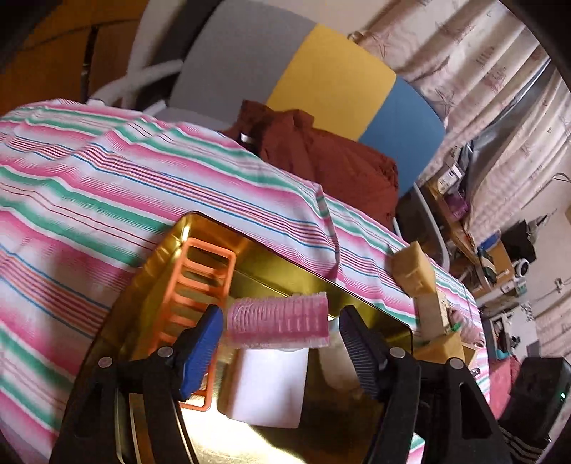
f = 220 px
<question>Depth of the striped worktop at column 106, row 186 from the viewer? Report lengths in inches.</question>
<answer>7.3</answer>
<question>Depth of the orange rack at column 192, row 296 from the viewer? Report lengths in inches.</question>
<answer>6.8</answer>
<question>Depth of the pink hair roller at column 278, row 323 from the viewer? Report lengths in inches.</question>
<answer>4.9</answer>
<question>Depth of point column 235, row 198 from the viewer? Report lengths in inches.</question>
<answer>10.4</answer>
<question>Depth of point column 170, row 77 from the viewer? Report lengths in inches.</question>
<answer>22.5</answer>
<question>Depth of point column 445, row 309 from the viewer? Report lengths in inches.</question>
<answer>12.3</answer>
